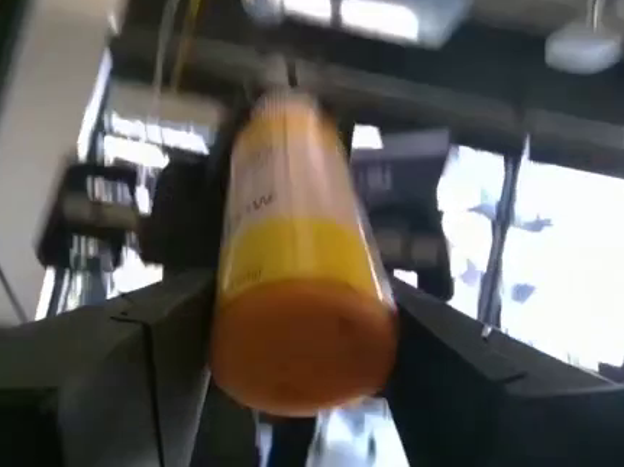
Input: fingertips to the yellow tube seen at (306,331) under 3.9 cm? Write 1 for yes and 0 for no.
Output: 1
